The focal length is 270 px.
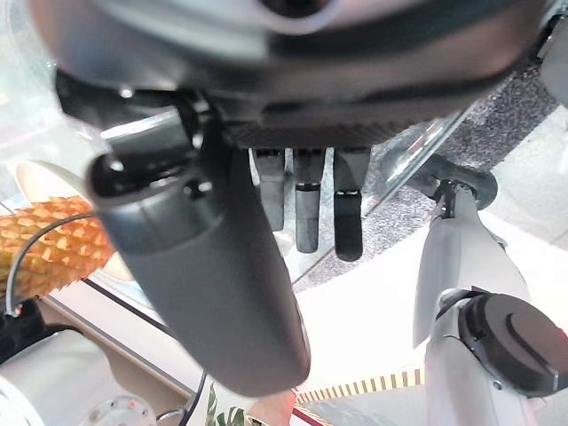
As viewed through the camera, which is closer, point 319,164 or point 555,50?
point 319,164

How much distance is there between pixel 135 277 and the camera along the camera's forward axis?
2.05 inches

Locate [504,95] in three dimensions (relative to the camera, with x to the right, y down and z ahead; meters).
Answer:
(0.363, -0.207, 0.435)

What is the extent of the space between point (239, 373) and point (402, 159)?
153 mm

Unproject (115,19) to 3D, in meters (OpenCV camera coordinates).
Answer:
(-0.023, -0.028, 0.036)

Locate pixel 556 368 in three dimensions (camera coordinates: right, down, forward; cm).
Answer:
(18.7, 10.0, 17.8)

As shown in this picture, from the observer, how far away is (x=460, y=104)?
2.05 inches

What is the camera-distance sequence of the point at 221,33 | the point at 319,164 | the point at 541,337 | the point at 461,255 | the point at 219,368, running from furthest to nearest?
1. the point at 461,255
2. the point at 541,337
3. the point at 319,164
4. the point at 219,368
5. the point at 221,33

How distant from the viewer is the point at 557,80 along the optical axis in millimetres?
220

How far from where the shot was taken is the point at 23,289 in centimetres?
19.9

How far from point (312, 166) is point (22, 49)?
0.282m

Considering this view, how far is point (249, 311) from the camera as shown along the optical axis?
0.202 ft

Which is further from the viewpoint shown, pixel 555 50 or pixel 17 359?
pixel 555 50

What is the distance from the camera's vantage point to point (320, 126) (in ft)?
0.197

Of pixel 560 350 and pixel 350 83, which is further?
pixel 560 350

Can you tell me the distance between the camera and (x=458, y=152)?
0.516 metres

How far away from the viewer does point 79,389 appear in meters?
0.170

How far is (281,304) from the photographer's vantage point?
70 millimetres

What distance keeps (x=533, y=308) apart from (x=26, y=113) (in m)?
0.508

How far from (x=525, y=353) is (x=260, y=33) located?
0.853 ft

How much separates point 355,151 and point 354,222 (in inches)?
1.72

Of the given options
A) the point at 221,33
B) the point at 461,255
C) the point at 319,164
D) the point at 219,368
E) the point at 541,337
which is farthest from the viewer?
the point at 461,255

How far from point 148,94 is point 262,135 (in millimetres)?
26
